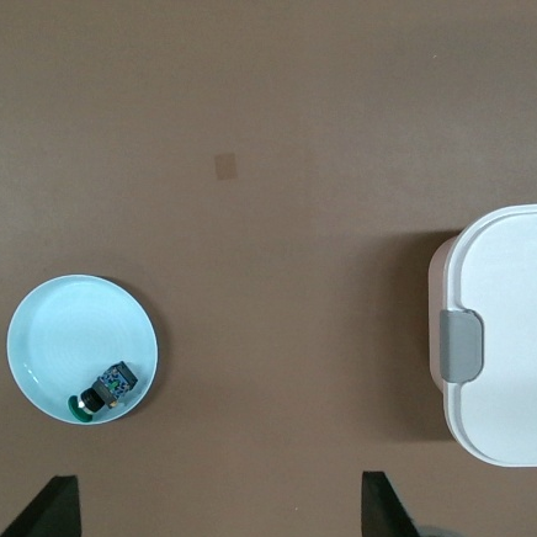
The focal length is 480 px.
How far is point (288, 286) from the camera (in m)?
0.569
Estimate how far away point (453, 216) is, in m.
0.549
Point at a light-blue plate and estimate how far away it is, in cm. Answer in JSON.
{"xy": [79, 325], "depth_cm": 58.5}
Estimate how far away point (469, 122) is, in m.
0.534
